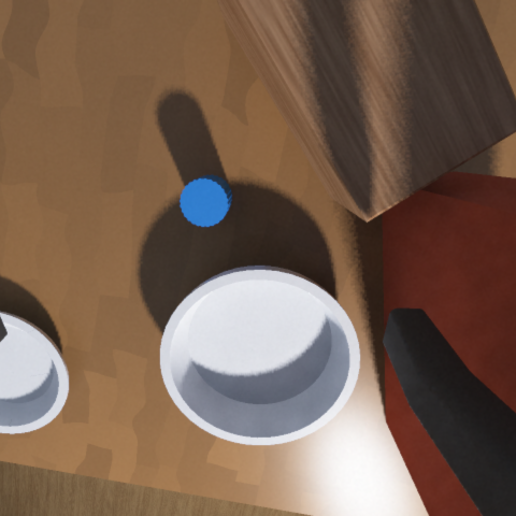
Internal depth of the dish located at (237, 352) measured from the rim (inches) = 0.6
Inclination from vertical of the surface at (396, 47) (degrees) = 90
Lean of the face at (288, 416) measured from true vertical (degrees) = 15
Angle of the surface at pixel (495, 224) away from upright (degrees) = 0
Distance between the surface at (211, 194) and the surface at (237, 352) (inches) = 3.0
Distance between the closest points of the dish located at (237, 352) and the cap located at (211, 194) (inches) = 0.8
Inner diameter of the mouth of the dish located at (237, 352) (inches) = 2.9
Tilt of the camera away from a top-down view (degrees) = 17
